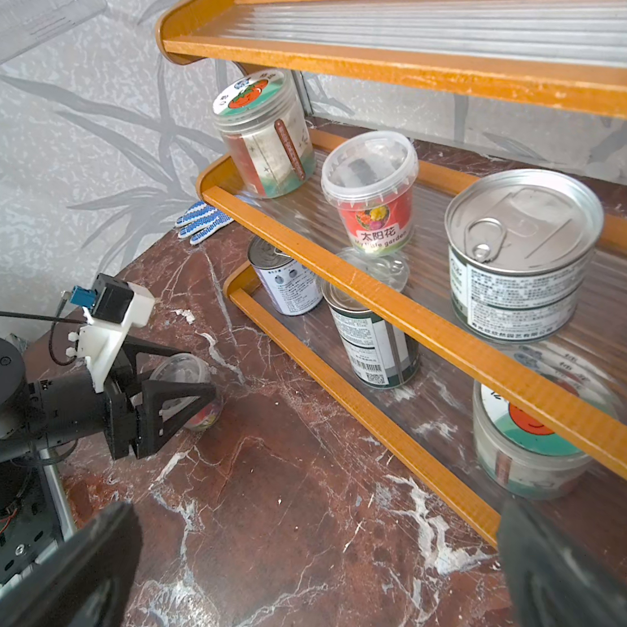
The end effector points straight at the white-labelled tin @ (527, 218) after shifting 0.113 metres right and 0.032 metres up.
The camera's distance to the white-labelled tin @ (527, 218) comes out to 0.208 metres.
